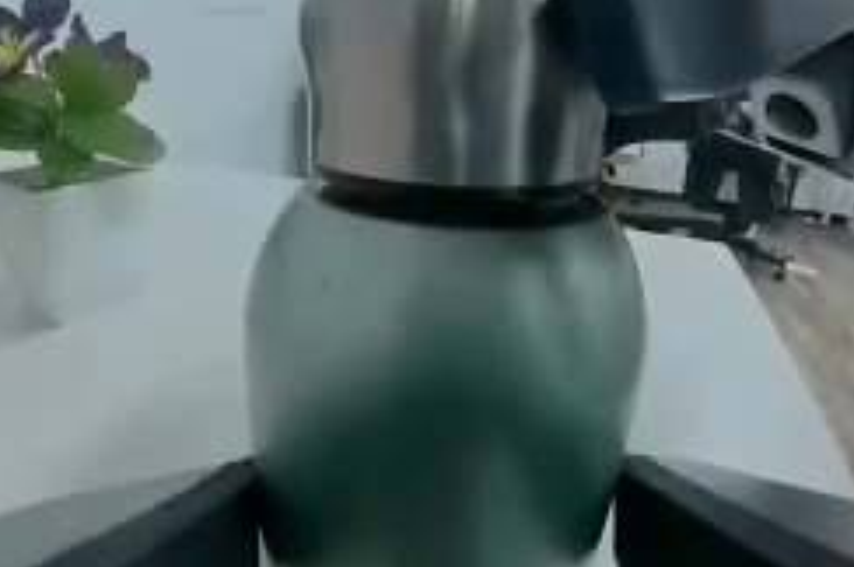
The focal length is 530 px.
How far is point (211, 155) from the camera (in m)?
0.718
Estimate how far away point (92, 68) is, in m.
0.198
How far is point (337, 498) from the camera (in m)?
0.068
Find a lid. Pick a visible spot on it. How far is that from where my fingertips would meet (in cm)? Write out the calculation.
Where the fingertips would meet: at (467, 451), depth ~ 11.0 cm
Lid: at (446, 78), depth ~ 6.1 cm
Ahead = object depth - fingertip depth = 6.1 - 11.0 = -4.9 cm
Right of the fingertips ~ -0.6 cm
Down from the fingertips ~ -6.9 cm
Distance = sqrt(ahead**2 + right**2 + down**2) = sqrt((-4.9)**2 + (-0.6)**2 + (-6.9)**2) = 8.5 cm
